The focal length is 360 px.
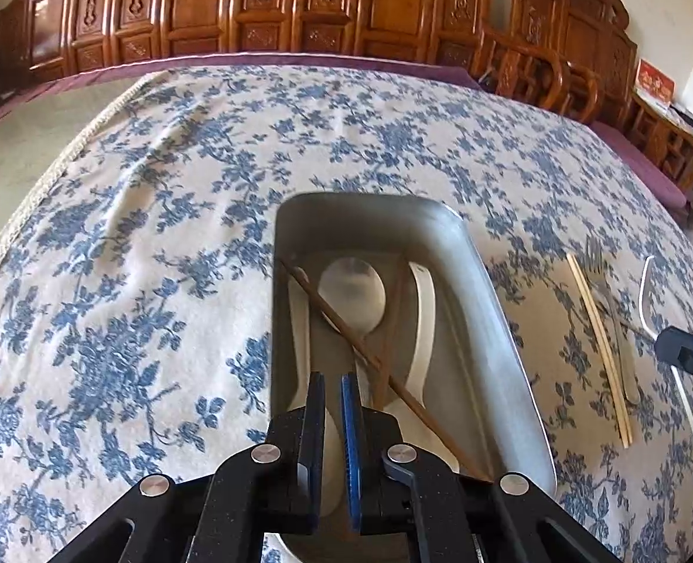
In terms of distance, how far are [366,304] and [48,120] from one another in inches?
24.82

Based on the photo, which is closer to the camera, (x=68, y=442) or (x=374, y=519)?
(x=374, y=519)

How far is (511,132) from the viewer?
0.50m

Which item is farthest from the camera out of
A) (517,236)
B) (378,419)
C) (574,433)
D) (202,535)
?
(517,236)

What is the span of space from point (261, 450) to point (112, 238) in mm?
252

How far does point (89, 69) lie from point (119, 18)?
0.789 ft

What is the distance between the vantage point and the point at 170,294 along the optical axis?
22.4 centimetres

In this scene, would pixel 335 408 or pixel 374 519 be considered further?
pixel 335 408

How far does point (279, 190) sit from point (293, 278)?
0.11 metres

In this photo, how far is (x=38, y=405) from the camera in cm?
15.3

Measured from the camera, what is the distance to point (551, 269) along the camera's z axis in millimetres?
293

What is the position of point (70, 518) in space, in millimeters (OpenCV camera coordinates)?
(-147, 126, 117)

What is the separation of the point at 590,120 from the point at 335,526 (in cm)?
104.0

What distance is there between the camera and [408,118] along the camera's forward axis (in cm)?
46.3

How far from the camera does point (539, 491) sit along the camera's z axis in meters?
0.06

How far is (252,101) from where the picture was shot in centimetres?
44.8

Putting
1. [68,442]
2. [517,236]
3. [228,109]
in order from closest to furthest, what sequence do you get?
[68,442] → [517,236] → [228,109]

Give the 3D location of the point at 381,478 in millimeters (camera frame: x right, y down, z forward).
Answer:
(8, 45, 73)

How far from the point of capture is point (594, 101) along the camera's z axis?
685 millimetres

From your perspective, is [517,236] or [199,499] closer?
[199,499]

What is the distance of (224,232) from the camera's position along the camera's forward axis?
0.27 m

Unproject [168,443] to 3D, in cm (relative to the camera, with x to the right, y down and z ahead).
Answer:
(-9.4, 8.5, 16.0)

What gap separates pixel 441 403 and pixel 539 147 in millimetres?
482
